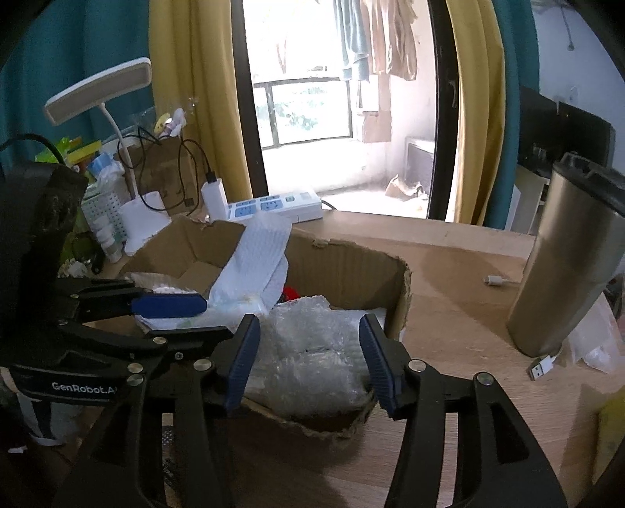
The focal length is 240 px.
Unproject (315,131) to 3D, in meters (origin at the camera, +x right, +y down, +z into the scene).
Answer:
(0.056, -1.154, 2.048)

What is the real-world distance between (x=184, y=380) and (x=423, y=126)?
8.324 ft

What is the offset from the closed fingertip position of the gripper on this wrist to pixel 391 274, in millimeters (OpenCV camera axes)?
(61, -22, 44)

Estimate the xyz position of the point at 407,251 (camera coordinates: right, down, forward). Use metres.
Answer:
(0.122, -0.005, 0.281)

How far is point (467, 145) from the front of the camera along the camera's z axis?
57.9 centimetres

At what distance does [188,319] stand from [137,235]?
318 millimetres

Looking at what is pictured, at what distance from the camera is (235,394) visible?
7.1 cm

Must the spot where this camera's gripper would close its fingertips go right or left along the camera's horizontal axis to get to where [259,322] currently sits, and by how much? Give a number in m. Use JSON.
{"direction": "left", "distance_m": 0.026}

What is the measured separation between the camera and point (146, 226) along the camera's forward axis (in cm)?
36.5

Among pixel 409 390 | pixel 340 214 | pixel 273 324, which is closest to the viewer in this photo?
pixel 409 390

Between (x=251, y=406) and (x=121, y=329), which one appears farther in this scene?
(x=121, y=329)

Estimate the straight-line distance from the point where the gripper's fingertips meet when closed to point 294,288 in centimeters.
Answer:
10.1

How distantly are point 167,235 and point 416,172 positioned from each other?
7.610ft

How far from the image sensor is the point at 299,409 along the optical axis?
0.093 metres

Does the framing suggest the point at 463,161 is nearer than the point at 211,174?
No

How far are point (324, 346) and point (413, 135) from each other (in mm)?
2482

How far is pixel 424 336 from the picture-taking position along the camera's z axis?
183 millimetres

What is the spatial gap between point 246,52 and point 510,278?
783 millimetres

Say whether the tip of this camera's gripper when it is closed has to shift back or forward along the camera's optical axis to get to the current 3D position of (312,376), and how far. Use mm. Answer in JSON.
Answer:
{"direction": "back", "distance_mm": 34}

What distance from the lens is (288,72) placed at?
161.0 centimetres

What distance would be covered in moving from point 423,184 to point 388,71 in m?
1.192

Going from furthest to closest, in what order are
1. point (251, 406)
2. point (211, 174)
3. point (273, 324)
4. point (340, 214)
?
point (340, 214)
point (211, 174)
point (273, 324)
point (251, 406)

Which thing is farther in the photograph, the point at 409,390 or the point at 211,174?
the point at 211,174

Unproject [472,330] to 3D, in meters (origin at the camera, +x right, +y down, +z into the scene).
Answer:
(0.149, 0.069, 0.175)

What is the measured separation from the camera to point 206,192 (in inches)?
12.16

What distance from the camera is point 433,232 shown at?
1.014ft

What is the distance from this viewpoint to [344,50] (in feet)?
3.468
